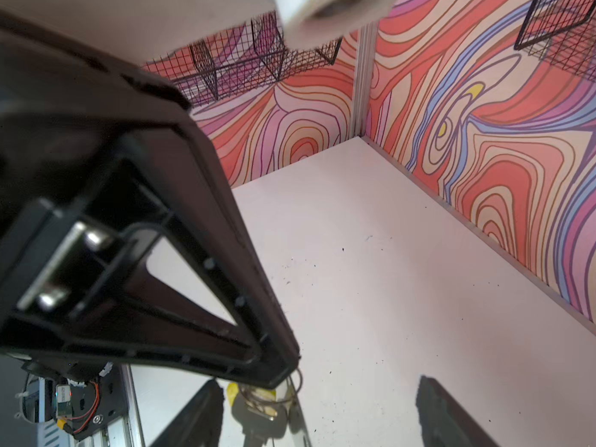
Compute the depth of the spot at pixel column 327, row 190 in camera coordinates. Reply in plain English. About 73.7 cm.
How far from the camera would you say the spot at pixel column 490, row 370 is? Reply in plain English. Close to 44.4 cm.
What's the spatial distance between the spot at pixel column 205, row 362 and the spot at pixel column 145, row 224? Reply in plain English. roughly 4.9 cm
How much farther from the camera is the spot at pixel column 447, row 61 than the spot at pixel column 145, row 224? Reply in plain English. The gap is 51.7 cm.
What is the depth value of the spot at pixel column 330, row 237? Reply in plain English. Around 64.0 cm.
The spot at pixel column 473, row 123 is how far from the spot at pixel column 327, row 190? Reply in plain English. 34.9 cm
